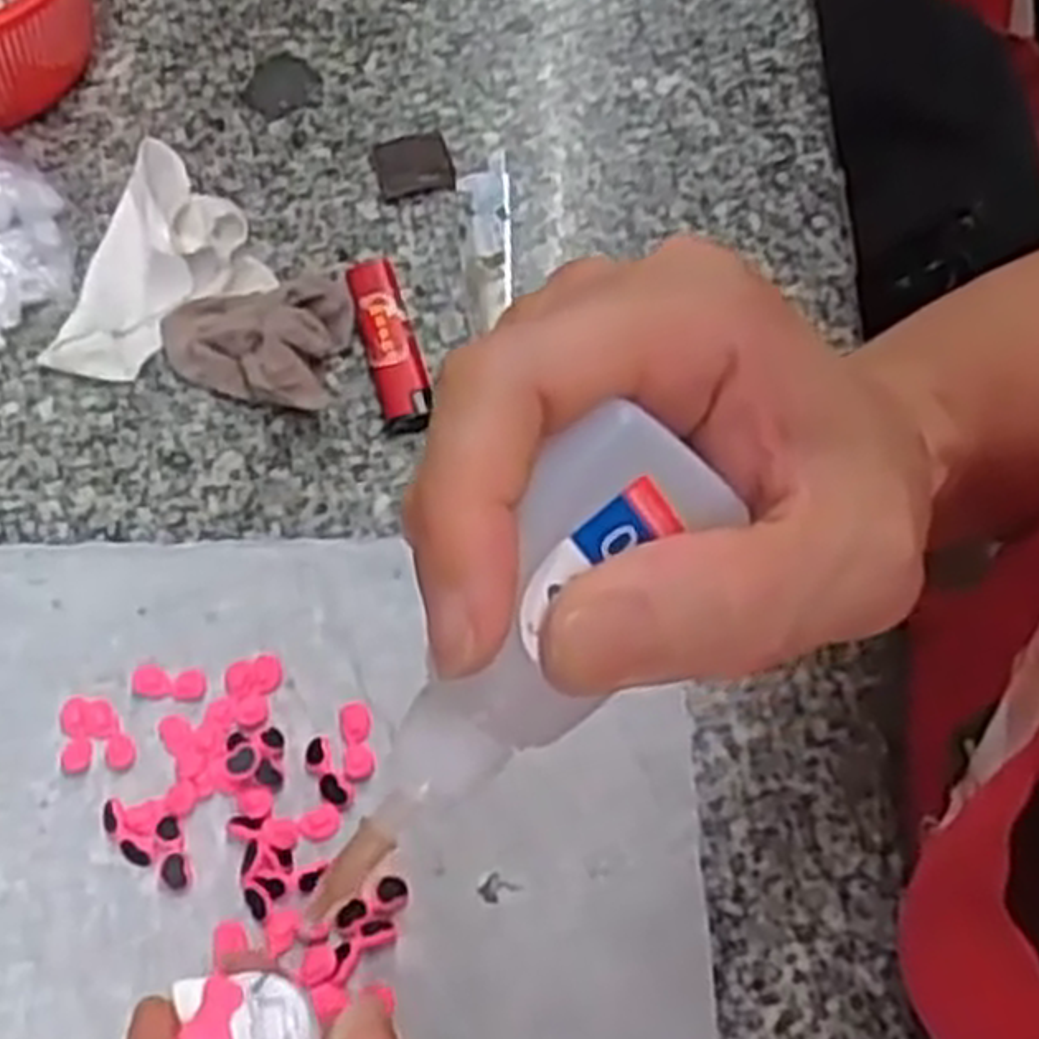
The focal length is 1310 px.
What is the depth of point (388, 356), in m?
0.487
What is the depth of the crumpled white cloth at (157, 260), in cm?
51.5
